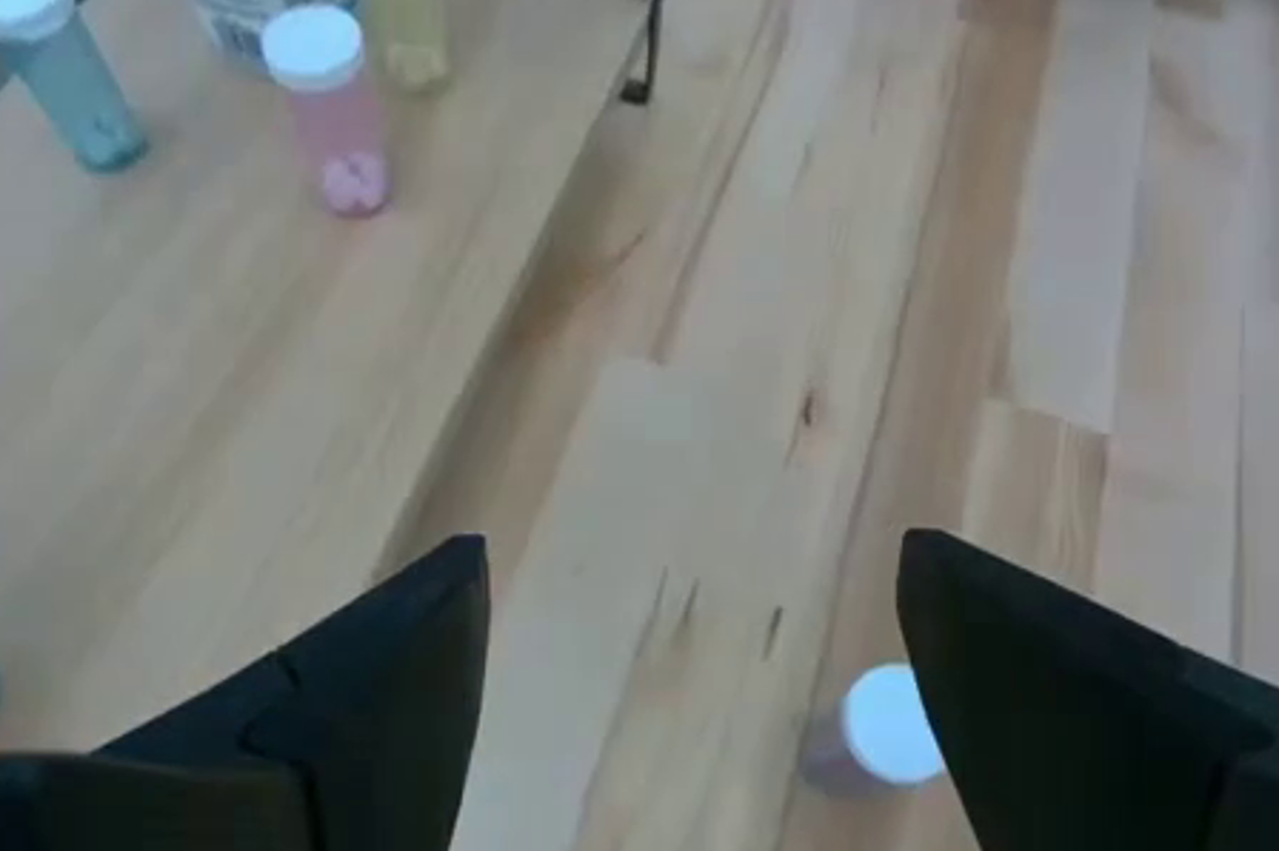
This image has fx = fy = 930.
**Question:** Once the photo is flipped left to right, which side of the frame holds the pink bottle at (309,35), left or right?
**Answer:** Right.

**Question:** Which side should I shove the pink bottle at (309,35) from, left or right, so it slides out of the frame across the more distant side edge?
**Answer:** Left.

